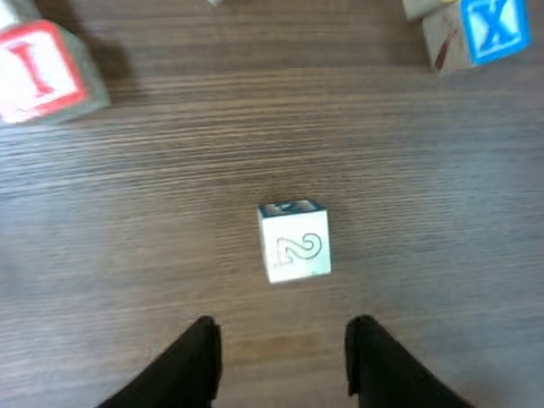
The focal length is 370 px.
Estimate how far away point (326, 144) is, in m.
0.189
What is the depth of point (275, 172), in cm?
18.7
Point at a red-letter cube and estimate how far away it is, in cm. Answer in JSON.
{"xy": [33, 69], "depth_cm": 13.6}
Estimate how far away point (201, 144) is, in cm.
17.9
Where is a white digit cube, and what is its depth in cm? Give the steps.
Position in the image: (296, 240)
Edge pixels: (262, 244), (328, 236)
Span in pixels = √((328 - 262)² + (244 - 236)²) = 66 px
Actual span ≈ 3.0 cm
Distance from the camera = focal length · actual span / span in pixels = 370 · 3.0 / 66 = 16.8 cm
